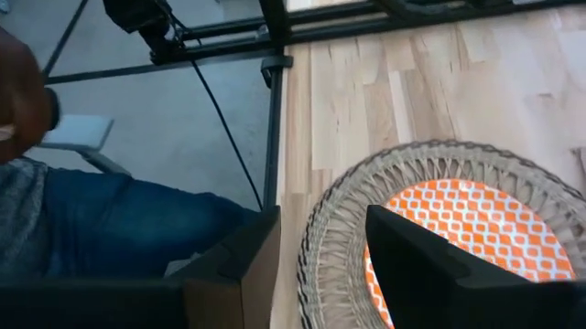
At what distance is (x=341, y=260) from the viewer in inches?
14.98

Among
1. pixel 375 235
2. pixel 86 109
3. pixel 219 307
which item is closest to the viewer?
pixel 219 307

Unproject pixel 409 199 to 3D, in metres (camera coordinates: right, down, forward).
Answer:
(0.146, 0.043, 0.377)

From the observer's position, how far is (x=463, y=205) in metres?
0.37

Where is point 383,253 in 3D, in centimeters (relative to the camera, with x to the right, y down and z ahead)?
(2.7, 2.6, 8.9)

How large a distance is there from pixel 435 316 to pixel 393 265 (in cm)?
2.0

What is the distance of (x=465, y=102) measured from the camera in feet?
1.47

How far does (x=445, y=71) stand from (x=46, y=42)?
2.71 m

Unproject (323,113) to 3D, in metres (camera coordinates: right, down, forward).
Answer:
(0.047, -0.087, 0.488)

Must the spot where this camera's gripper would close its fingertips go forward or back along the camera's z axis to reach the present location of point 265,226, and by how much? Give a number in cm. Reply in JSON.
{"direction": "back", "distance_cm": 2.5}

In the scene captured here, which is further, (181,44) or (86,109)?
(86,109)

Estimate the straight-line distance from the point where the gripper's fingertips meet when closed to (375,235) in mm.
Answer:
21

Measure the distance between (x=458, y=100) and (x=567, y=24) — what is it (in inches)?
8.95

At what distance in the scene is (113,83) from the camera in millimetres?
1764

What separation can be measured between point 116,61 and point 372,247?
7.251 feet

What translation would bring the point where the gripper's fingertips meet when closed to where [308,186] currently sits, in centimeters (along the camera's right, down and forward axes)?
(0.9, 1.2, 32.7)

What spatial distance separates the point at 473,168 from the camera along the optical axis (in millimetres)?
397

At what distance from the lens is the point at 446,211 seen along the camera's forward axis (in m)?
0.37

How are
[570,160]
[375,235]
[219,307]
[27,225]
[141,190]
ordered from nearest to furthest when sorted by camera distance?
[219,307], [375,235], [570,160], [27,225], [141,190]

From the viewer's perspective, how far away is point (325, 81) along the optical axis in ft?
1.69

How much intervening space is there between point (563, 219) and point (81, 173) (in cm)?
86.0

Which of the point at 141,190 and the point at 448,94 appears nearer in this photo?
the point at 448,94

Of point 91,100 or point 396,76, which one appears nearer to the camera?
point 396,76

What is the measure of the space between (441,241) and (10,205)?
0.71 m

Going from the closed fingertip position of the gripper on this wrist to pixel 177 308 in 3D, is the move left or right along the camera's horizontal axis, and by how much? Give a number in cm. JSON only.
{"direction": "left", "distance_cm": 2.4}

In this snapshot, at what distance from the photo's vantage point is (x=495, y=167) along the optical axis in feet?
1.28

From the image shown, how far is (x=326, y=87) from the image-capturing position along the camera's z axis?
511 mm
